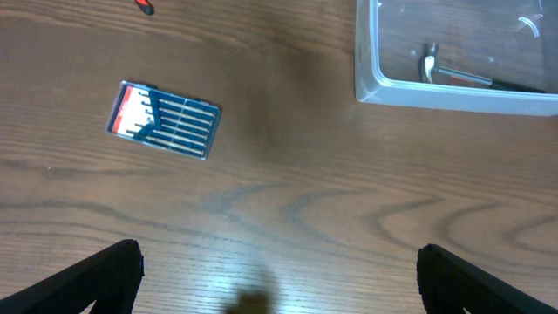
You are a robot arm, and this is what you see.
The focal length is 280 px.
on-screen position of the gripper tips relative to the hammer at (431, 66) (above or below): below
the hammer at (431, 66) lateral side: right
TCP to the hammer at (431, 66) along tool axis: 339 mm
